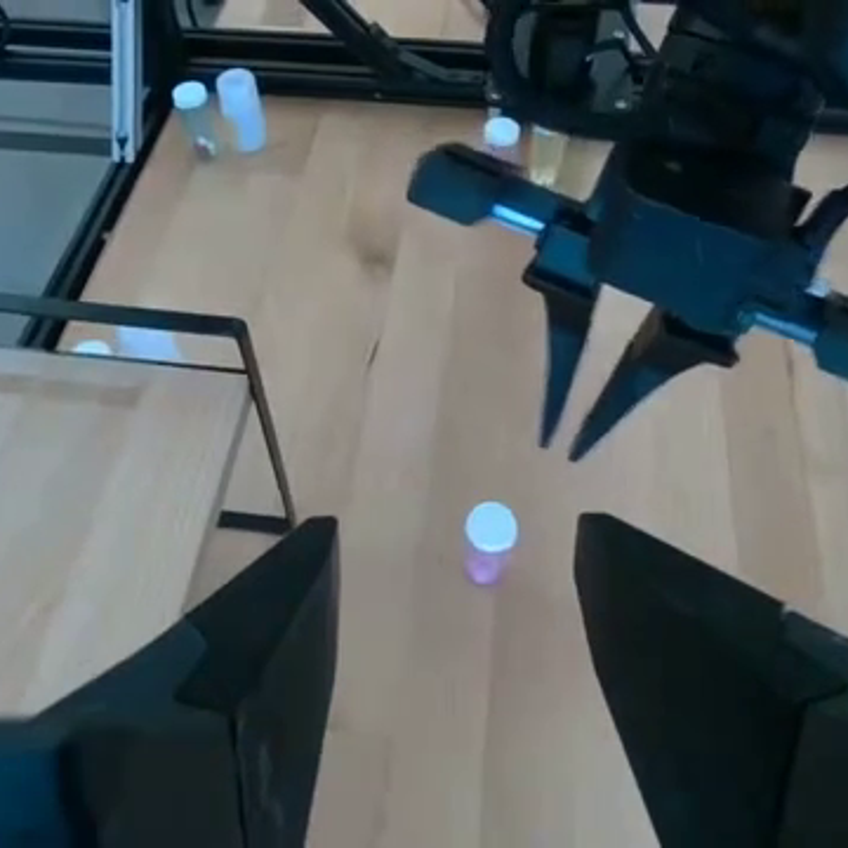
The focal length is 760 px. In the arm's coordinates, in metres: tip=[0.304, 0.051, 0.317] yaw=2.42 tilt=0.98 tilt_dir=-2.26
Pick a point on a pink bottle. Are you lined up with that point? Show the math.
Pink bottle: pixel (488, 540)
Going straight down, the gripper lands at: (442, 838)
Gap right in the picture: about 0.028 m
Gap up in the picture: about 0.132 m
Picture right, in the arm's axes = (cos(yaw), sin(yaw)) = (cos(2.42), sin(2.42)) = (-0.751, 0.661)
Picture up, in the arm's axes = (-sin(yaw), cos(yaw)) = (-0.661, -0.751)
Move = gap right * picture right + gap up * picture up = 0.028 * (-0.751, 0.661) + 0.132 * (-0.661, -0.751) = (-0.108, -0.081) m
Target = tip + move = (0.304, 0.051) + (-0.108, -0.081) = (0.196, -0.030) m
Distance to move = sqrt((-0.108)^2 + (-0.081)^2) = 0.135 m
Lined up (within 0.02 m)? 0.135 >= 0.02, so no
